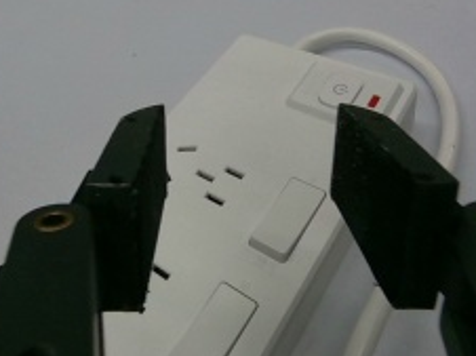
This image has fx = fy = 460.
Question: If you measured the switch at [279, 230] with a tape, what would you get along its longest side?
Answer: 2.9 cm

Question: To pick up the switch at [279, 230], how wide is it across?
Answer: 1.3 cm

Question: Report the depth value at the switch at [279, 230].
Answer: 14.8 cm

